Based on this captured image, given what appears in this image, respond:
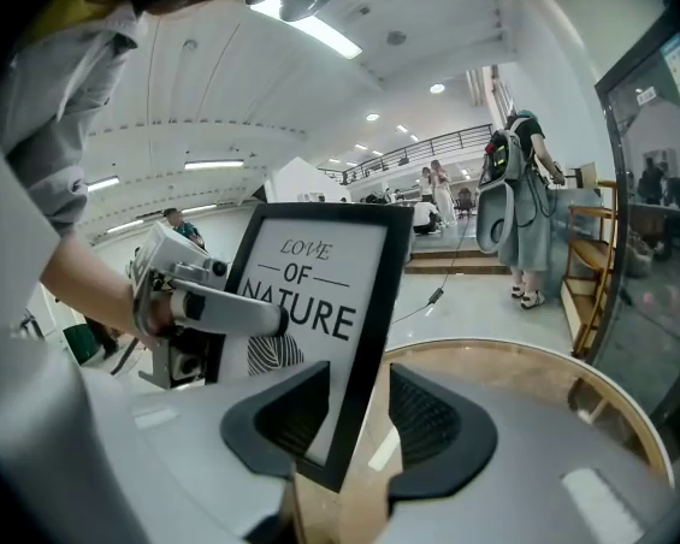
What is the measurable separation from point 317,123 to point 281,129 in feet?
2.33

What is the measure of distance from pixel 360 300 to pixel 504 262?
4.871ft

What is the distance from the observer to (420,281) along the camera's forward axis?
189.7 centimetres

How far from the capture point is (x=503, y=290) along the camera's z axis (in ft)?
3.85

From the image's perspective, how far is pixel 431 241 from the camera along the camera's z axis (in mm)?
2703

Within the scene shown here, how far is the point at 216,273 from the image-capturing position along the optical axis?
0.624ft

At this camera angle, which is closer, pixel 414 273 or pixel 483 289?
pixel 483 289

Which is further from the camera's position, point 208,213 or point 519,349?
point 208,213

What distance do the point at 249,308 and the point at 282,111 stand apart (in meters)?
3.65

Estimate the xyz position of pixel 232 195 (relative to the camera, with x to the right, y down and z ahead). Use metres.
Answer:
(-3.658, -2.558, 5.511)

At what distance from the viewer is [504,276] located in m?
1.38

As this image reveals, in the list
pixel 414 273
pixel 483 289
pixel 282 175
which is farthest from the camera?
pixel 282 175

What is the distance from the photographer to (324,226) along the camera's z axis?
136 millimetres

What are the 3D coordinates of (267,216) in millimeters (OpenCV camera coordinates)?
(-70, -53, 167)

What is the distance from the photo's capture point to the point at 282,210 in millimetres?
161

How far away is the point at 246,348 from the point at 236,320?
0.116 ft

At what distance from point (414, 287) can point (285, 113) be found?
3.42 metres

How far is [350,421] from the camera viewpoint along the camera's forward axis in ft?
0.31

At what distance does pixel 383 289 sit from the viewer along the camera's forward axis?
0.10 meters

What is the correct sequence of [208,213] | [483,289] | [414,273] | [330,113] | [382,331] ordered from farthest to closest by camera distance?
[208,213] > [330,113] > [414,273] > [483,289] > [382,331]

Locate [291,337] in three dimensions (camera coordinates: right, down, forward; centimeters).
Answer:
(-3.5, 4.6, 12.4)

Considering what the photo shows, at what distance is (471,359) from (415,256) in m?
2.25

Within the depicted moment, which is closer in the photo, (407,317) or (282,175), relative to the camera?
(407,317)
